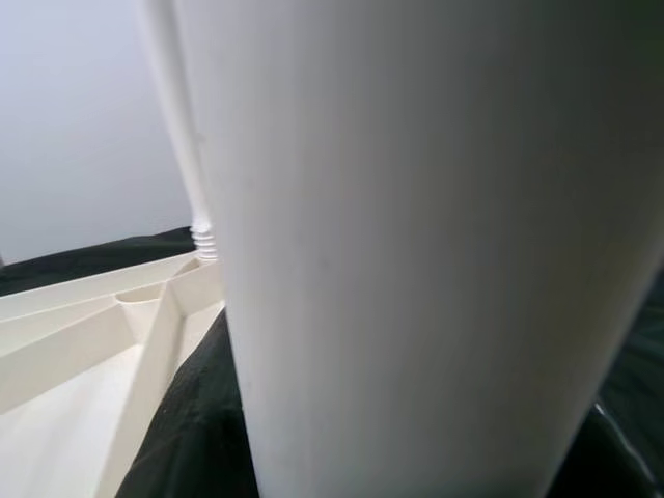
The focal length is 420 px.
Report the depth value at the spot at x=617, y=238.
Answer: 4.8 centimeters.
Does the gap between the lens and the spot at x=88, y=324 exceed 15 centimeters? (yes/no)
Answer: Yes.
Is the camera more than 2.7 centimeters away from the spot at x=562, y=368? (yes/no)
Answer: Yes.
